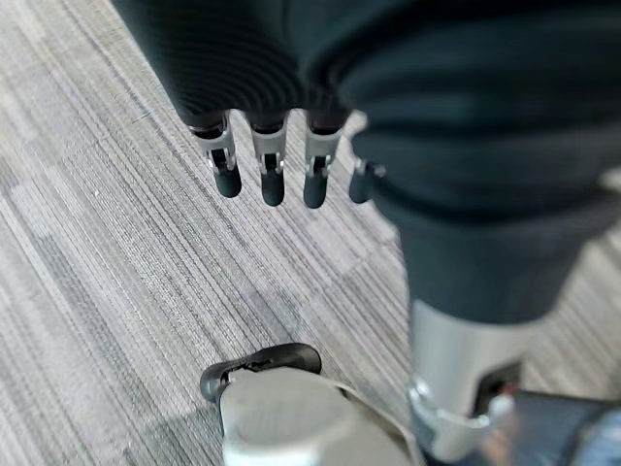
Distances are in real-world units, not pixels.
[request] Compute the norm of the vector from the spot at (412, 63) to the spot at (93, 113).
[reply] about 620 millimetres
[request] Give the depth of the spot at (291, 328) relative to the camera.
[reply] about 469 millimetres
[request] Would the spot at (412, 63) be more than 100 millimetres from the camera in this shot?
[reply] no
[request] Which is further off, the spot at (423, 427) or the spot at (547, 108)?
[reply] the spot at (423, 427)
